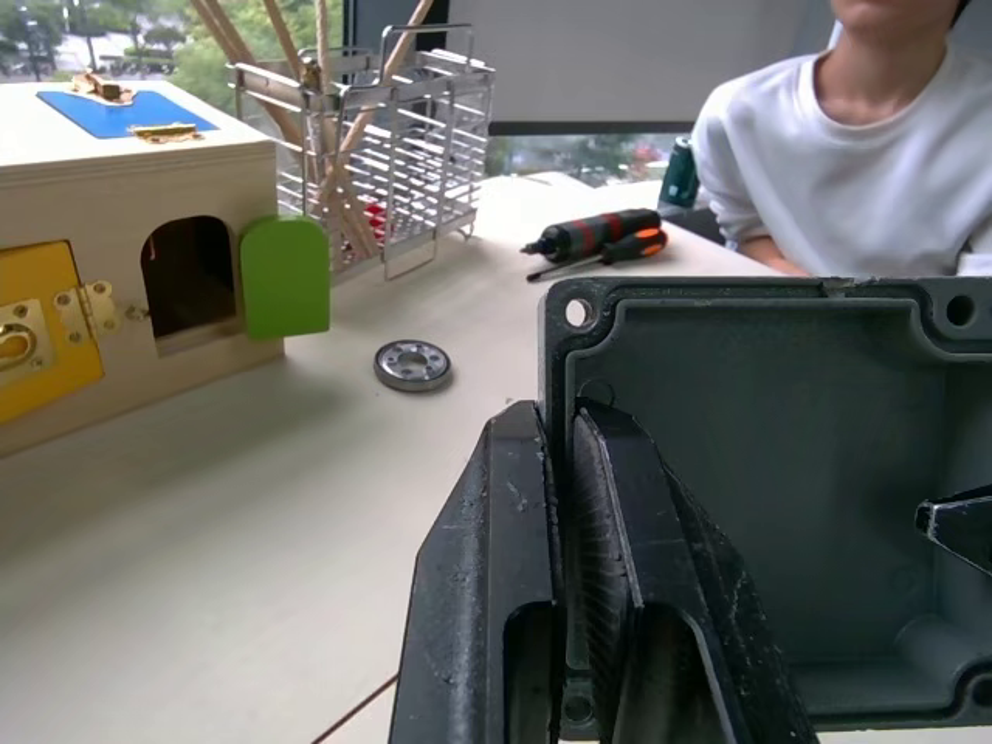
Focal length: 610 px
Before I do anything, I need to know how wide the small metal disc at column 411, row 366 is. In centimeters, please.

approx. 4.8 cm

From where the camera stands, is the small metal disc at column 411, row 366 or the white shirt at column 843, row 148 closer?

the small metal disc

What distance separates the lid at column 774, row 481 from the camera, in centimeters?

approx. 10.9 cm

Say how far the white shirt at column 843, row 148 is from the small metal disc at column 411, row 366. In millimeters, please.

approx. 661 mm

